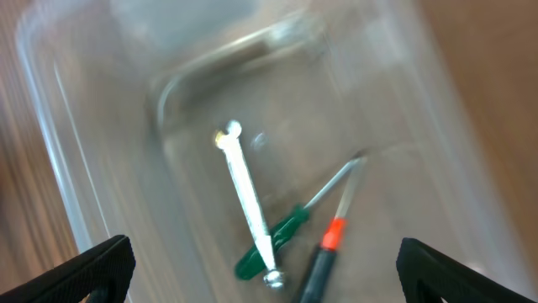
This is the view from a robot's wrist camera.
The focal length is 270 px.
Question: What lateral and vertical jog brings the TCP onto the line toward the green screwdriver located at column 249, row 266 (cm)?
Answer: Slide 1.5 centimetres to the left and 10.9 centimetres down.

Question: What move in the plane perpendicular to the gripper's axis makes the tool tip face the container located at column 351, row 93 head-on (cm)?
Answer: Needs 6.8 centimetres to the right and 2.1 centimetres up to point at the container located at column 351, row 93.

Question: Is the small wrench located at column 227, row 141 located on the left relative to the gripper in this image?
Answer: yep

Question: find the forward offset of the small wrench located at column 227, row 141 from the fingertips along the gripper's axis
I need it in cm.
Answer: Roughly 14.1 centimetres ahead of the tips.

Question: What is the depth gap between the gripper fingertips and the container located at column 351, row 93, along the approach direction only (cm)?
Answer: About 15.0 centimetres, forward only.

